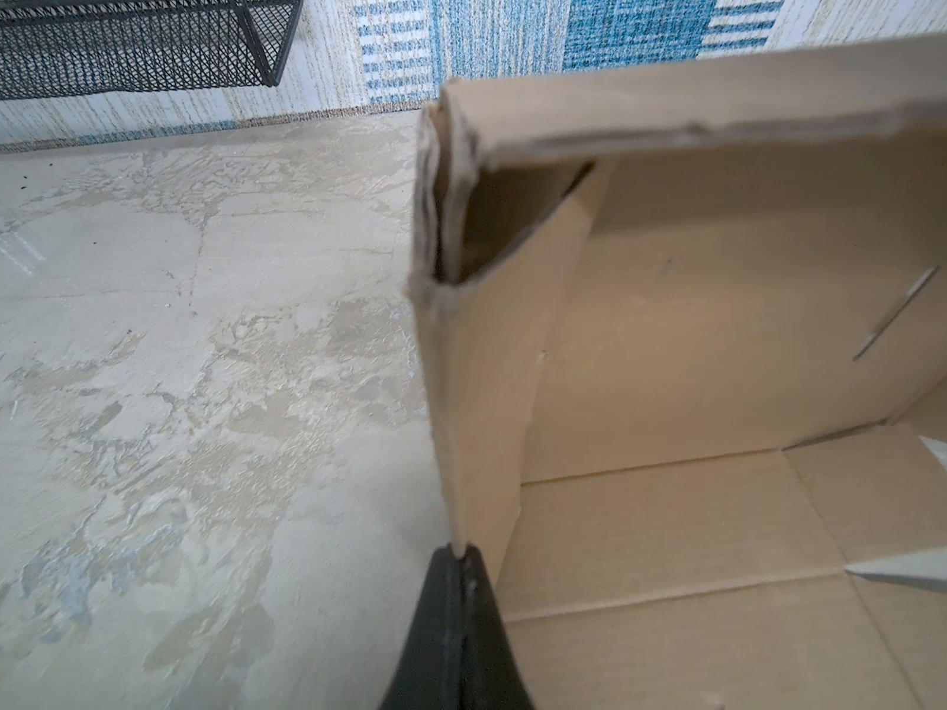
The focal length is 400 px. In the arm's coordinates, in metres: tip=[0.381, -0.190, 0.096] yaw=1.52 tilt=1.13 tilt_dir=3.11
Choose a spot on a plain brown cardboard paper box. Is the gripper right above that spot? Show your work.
Plain brown cardboard paper box: pixel (728, 277)
Spot straight below the gripper: (458, 612)
Gap right in the picture ≈ 0.076 m
Gap up in the picture ≈ 0.061 m
Picture right, in the arm's axes = (cos(yaw), sin(yaw)) = (cos(1.52), sin(1.52)) = (0.051, 0.999)
Picture up, in the arm's axes = (-sin(yaw), cos(yaw)) = (-0.999, 0.051)
Move = gap right × picture right + gap up × picture up = 0.076 × (0.051, 0.999) + 0.061 × (-0.999, 0.051) = (-0.057, 0.079) m
Target = tip + move = (0.381, -0.190) + (-0.057, 0.079) = (0.324, -0.111) m
Distance to move = √((-0.057)² + 0.079²) = 0.097 m
Lined up (within 0.02 m)? 0.097 ≥ 0.02, so no
